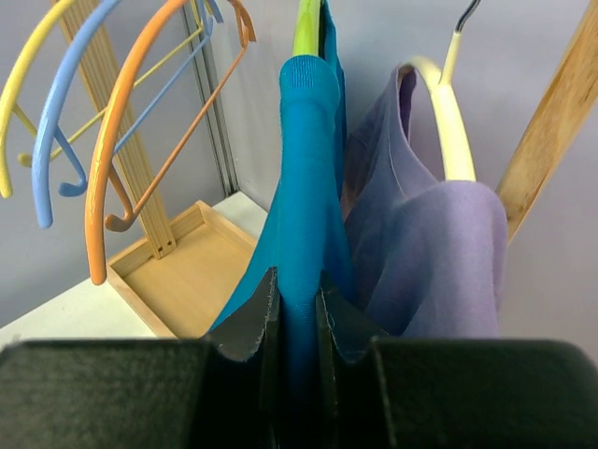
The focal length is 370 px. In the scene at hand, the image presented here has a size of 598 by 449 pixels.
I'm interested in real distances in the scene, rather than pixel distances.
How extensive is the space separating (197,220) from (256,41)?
38.9 cm

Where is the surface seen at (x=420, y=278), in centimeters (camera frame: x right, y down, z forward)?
(5.1, 2.2, 15.9)

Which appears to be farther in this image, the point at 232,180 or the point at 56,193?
the point at 232,180

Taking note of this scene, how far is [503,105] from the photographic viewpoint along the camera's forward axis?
330mm

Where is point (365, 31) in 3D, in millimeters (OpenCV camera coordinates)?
(69, -216, 398)

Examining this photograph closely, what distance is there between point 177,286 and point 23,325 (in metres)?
0.272

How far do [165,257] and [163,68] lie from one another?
0.357m

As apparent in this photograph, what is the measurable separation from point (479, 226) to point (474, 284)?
0.022 meters

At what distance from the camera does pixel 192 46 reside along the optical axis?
2.120ft

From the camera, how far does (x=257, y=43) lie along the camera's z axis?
551 mm

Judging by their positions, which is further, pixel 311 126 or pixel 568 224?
pixel 568 224

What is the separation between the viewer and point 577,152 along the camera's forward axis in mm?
308

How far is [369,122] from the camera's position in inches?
16.57

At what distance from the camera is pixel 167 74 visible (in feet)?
2.131

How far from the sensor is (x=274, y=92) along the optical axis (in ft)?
1.930

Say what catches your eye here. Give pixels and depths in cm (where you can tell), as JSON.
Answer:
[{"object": "blue t-shirt", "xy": [304, 178], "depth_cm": 12.7}, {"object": "lilac shirt", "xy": [439, 243], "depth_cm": 14.3}, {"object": "green hanger", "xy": [306, 26]}, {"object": "pale yellow hanger", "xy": [447, 112]}]

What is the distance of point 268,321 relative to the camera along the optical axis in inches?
3.54

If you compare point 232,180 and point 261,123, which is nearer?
point 261,123
